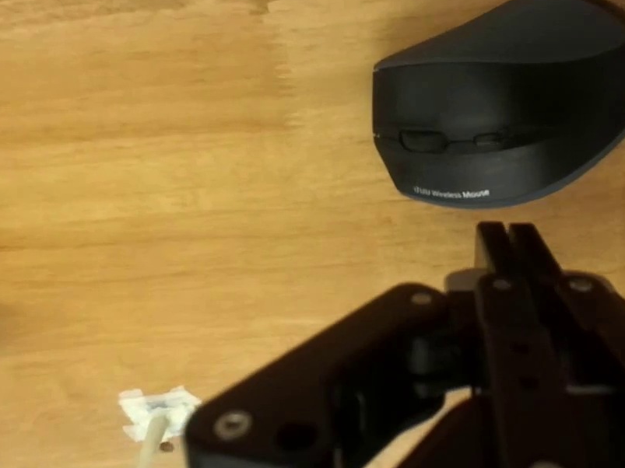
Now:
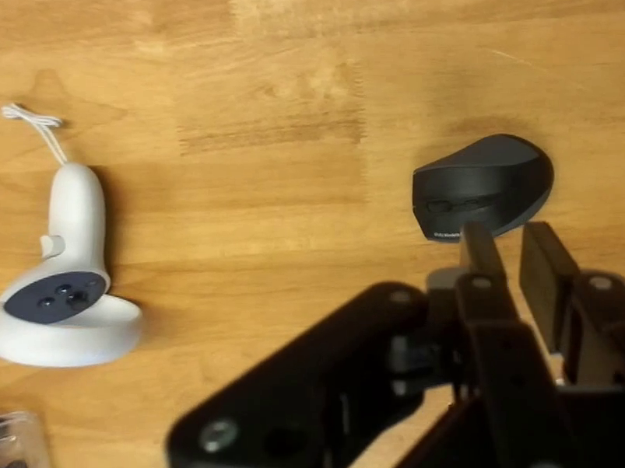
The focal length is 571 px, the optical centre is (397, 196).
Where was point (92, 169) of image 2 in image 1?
out of view
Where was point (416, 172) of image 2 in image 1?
[378, 68]
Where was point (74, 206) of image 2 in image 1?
out of view
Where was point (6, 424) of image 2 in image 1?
out of view
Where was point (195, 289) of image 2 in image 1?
[19, 275]
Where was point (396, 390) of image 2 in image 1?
on the gripper
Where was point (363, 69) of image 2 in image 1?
out of view
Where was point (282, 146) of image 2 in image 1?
[114, 22]
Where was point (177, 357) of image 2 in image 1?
[19, 369]
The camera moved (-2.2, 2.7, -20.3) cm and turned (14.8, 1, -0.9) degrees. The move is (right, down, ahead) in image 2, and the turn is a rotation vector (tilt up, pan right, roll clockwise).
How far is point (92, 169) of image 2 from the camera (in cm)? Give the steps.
Same point in image 1: out of view, so can't triangulate
Depth ≈ 42.1 cm
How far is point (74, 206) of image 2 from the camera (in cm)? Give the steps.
Same point in image 1: out of view, so can't triangulate
Depth ≈ 40.1 cm
